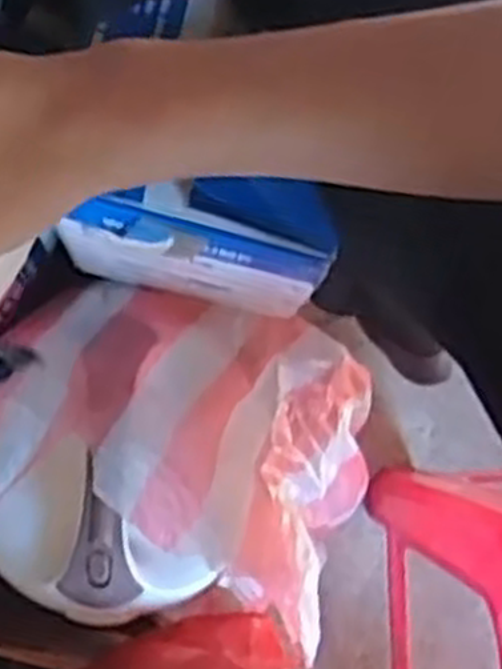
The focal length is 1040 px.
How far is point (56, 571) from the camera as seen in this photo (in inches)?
32.91

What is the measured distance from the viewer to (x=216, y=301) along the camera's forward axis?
2.899 ft

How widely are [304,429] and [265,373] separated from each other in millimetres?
57

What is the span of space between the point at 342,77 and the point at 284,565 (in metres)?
0.505

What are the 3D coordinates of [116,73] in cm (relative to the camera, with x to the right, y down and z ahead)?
(-4.4, -8.5, 33.3)

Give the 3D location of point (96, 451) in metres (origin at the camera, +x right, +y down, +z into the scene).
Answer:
(-0.117, 0.088, 0.791)

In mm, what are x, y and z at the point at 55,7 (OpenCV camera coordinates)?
(-132, -220, 684)

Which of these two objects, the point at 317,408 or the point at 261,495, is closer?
the point at 261,495

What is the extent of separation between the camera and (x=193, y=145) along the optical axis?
1.126 ft

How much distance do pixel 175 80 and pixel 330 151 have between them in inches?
2.51

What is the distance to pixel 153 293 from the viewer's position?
0.878m

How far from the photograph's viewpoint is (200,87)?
1.121 feet

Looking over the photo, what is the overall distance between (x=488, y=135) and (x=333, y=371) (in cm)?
52.7

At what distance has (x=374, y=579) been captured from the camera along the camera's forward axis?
1.084 m

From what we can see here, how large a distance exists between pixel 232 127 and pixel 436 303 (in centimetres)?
26.5

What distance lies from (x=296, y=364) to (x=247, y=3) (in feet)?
1.101

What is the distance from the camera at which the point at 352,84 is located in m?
0.355

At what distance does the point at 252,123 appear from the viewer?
0.348 m

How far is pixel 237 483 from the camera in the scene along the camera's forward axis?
2.724 ft

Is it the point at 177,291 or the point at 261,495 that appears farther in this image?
the point at 177,291
